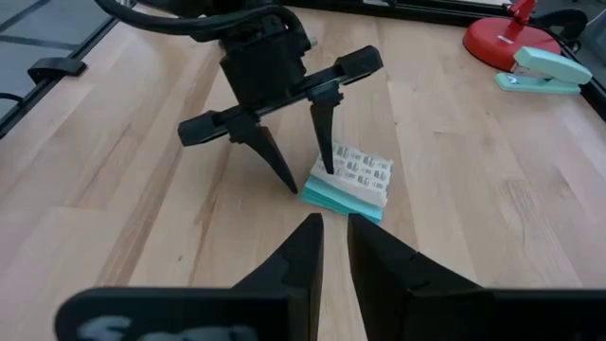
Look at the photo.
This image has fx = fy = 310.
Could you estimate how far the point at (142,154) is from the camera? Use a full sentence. The photo places the point at (142,154) at a depth of 31.3cm.
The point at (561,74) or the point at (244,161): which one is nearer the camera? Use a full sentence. From the camera's viewpoint, the closer of the point at (561,74) and the point at (244,161) is the point at (244,161).
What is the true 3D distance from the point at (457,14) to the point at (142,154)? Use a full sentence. distance from the point at (457,14) to the point at (142,154) is roughly 58.3cm
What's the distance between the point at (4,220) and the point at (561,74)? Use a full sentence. The point at (4,220) and the point at (561,74) sit about 66.5cm from each other.
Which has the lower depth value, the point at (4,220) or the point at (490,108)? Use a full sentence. Of the point at (4,220) and the point at (490,108), the camera is closer to the point at (4,220).
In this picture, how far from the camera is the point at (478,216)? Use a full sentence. The point at (478,216) sits 30.2cm from the camera.
